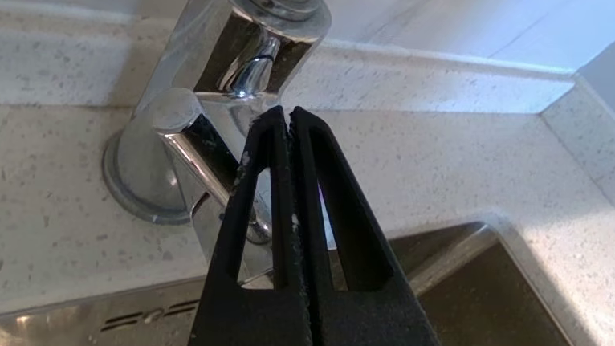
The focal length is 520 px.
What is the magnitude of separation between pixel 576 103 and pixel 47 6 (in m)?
0.463

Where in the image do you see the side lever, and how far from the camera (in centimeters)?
(196, 152), 14.8 centimeters

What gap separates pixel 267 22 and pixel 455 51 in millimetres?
261

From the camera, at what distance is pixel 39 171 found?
0.234 m

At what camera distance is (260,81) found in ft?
0.596

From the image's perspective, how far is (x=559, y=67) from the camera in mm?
486

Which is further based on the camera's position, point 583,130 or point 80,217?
point 583,130

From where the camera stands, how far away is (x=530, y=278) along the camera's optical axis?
0.422 m

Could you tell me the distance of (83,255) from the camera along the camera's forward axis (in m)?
0.224

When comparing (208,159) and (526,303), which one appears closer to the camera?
(208,159)

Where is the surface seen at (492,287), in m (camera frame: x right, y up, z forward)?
(0.139, -0.087, 0.422)

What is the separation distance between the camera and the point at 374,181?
37.7cm

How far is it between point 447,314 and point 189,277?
0.846 ft

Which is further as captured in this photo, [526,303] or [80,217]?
[526,303]

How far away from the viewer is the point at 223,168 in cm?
15.1

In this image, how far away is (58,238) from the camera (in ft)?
0.731

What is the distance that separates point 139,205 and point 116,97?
0.065 m

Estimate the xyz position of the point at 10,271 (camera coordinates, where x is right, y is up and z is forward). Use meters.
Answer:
(-0.124, -0.042, 0.206)
